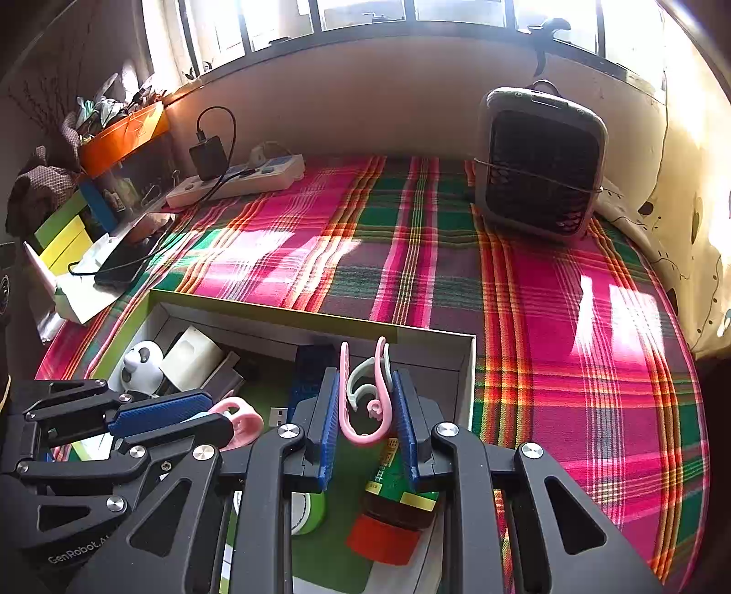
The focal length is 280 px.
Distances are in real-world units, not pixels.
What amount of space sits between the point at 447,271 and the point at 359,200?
145mm

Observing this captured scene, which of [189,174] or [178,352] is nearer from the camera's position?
[178,352]

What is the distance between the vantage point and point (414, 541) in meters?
0.08

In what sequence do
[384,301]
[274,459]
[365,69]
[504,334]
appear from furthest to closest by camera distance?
1. [365,69]
2. [384,301]
3. [504,334]
4. [274,459]

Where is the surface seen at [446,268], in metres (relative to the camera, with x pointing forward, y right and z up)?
(0.209, 0.064, 0.029)

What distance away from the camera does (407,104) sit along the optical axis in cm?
32.6

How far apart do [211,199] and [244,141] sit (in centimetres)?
15.6

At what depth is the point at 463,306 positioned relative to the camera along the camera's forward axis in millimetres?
184

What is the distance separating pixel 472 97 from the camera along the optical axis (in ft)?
0.94

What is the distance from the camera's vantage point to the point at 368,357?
0.508 ft

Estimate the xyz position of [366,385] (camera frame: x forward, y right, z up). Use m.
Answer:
(0.126, 0.001, -0.036)

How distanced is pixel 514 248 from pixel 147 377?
311 millimetres

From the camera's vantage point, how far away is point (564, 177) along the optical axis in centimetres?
16.8

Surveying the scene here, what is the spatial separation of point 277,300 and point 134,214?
514mm

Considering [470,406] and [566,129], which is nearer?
[470,406]

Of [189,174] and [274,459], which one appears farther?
[189,174]

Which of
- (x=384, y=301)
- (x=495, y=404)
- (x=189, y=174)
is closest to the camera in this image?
(x=495, y=404)

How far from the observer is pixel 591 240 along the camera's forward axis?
220 millimetres

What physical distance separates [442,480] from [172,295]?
0.21 m

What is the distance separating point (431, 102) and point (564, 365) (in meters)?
0.37

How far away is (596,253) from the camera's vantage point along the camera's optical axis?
206 millimetres

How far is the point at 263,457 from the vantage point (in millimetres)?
66

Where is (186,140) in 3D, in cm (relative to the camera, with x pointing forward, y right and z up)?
(45.1, -39.2, 36.7)
